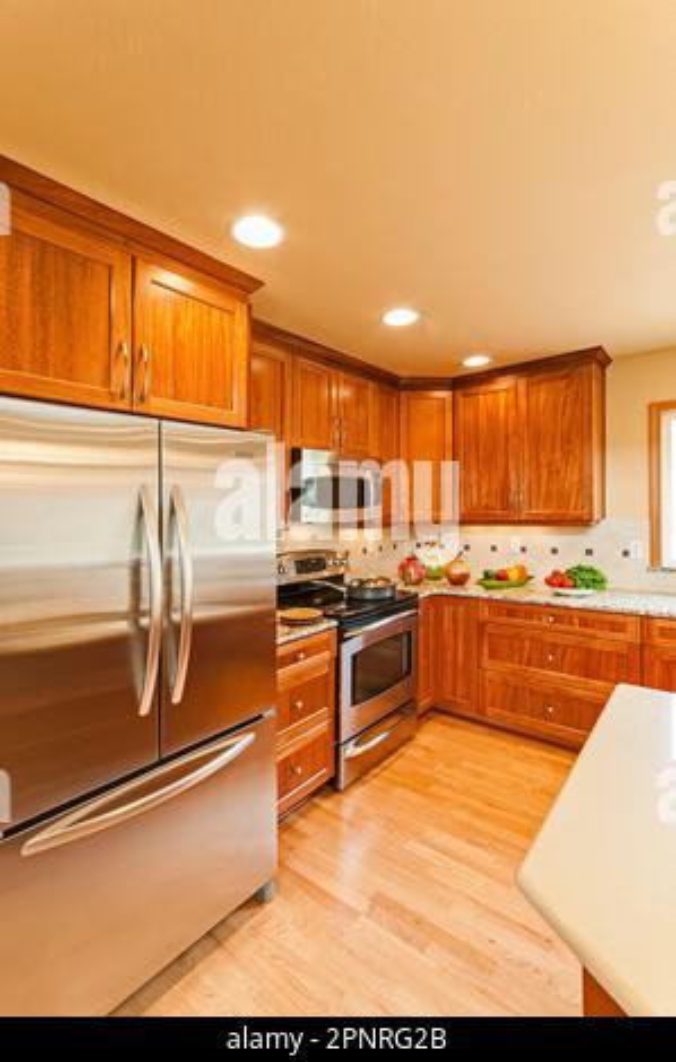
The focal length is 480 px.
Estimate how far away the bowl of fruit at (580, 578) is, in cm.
301.8
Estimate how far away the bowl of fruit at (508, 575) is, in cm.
332.8
